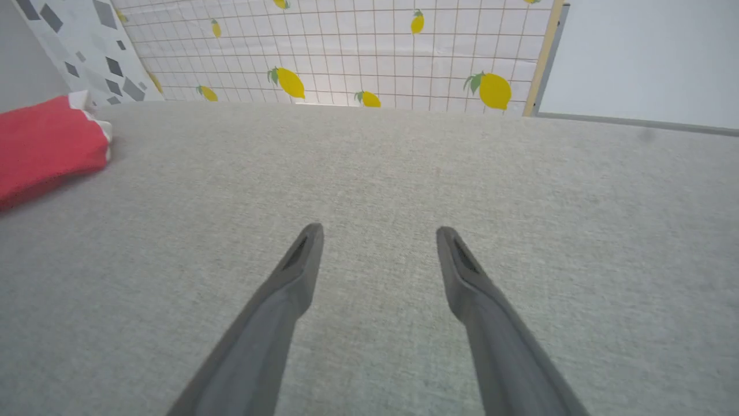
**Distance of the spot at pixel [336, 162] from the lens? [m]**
roughly 0.224 m

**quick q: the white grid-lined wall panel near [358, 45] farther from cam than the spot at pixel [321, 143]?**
yep

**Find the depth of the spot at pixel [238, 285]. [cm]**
roughly 14.6 cm

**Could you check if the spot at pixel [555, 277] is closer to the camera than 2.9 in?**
nope

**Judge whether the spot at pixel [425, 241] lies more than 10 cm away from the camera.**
yep

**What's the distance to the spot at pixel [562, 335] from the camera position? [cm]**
roughly 11.9 cm

